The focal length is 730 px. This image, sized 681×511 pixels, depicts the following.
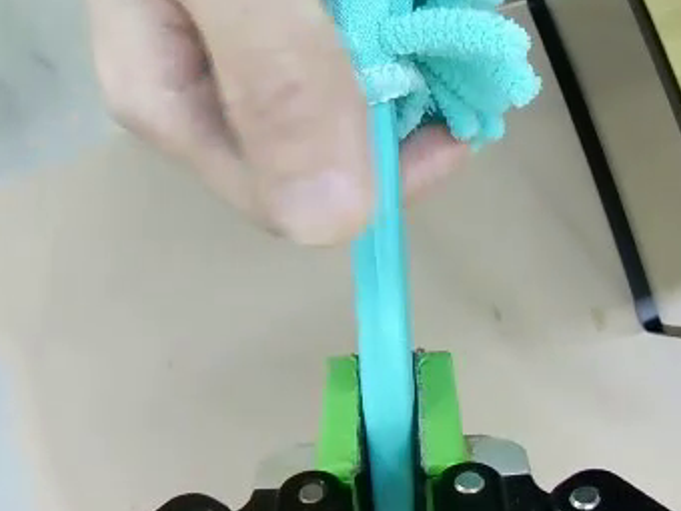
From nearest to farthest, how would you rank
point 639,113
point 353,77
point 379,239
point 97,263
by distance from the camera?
point 353,77
point 379,239
point 639,113
point 97,263

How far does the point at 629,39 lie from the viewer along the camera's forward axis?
0.399 meters

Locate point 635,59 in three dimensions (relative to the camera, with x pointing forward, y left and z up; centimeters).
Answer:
(39.8, -17.6, 11.4)

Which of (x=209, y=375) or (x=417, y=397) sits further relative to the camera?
(x=209, y=375)

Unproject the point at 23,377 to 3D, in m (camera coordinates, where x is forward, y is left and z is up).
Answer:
(0.440, 0.205, -0.082)

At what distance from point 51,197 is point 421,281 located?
0.240 metres

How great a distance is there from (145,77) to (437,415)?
0.077 m

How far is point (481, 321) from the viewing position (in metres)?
0.402

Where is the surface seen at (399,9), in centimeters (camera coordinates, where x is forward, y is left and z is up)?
(11.5, -1.0, 4.0)

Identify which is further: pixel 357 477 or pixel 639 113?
pixel 639 113

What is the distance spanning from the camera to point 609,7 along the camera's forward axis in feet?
1.317

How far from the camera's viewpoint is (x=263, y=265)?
42.1cm

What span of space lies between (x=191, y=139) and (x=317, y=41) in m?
0.031

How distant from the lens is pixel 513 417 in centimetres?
39.6

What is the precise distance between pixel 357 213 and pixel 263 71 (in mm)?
25

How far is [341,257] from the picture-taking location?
0.416m

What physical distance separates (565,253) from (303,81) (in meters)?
0.327

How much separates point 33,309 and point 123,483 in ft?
0.409

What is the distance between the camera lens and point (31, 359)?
17.30 inches

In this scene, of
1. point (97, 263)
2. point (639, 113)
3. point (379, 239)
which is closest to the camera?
point (379, 239)

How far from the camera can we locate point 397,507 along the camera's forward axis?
0.128 meters

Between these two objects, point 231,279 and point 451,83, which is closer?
point 451,83

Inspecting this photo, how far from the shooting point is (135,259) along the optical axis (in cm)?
43.3
